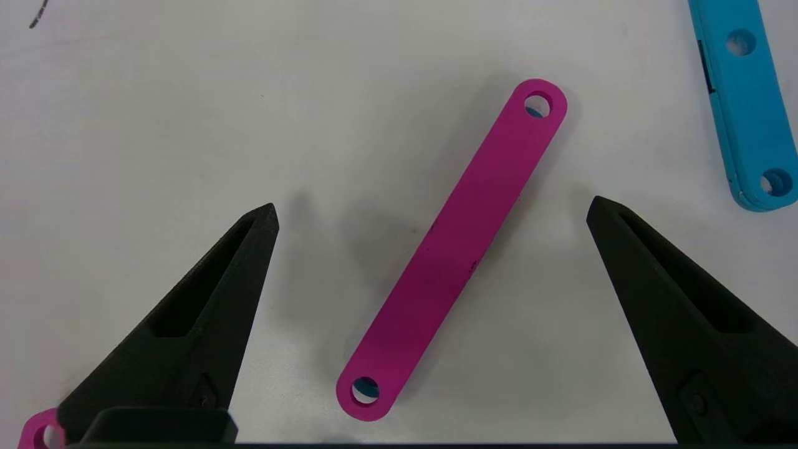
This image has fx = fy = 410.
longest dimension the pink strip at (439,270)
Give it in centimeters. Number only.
12.8
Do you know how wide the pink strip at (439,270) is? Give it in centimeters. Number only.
1.9
